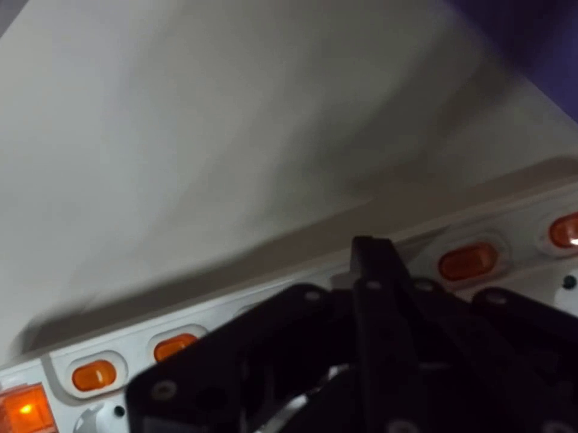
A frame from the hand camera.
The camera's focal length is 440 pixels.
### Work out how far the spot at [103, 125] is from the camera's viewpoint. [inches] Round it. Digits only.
9

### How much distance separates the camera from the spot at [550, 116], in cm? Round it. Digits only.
19

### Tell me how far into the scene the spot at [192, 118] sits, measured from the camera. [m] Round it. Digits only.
0.22

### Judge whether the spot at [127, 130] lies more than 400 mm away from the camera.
No

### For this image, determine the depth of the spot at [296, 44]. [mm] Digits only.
211

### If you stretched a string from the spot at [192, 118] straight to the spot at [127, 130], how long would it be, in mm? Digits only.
35

